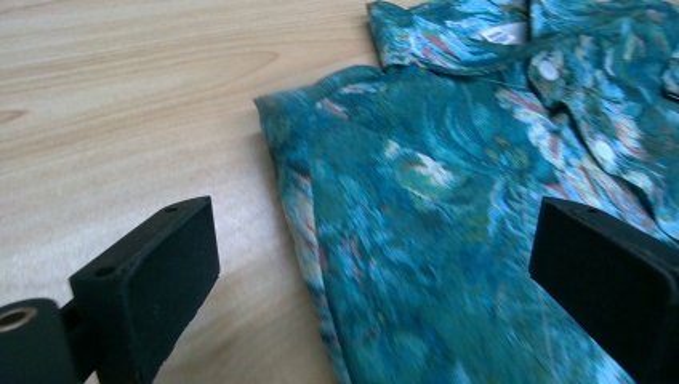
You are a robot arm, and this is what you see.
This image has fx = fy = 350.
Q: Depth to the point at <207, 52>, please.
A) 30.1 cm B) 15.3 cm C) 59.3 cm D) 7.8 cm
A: B)
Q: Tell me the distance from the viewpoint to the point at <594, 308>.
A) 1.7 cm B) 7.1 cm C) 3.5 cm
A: B)
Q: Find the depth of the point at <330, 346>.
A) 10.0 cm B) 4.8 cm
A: A)
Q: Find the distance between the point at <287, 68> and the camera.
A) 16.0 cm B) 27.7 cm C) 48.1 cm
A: A)
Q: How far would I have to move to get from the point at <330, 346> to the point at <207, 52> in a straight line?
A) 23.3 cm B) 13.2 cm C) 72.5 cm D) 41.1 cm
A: B)
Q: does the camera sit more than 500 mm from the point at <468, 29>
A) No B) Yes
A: A)
